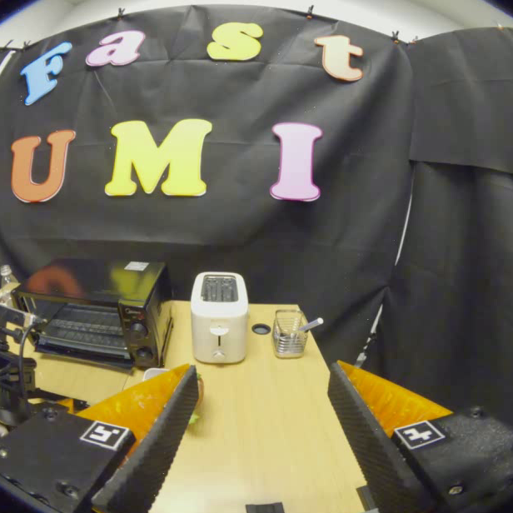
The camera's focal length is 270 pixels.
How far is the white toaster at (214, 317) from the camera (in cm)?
54.0
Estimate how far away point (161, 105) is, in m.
0.71
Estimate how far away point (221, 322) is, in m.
0.51
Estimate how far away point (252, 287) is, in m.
0.94
